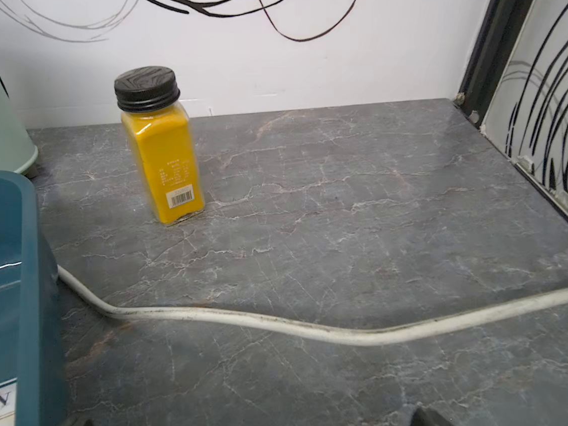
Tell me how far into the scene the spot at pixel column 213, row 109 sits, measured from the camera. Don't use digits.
Forty-six centimetres
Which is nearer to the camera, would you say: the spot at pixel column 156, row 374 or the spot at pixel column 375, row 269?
The spot at pixel column 156, row 374
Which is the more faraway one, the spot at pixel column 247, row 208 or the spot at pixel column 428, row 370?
The spot at pixel column 247, row 208
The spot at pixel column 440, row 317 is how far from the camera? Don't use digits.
Twenty-two centimetres
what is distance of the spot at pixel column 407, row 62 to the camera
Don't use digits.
Forty-six centimetres
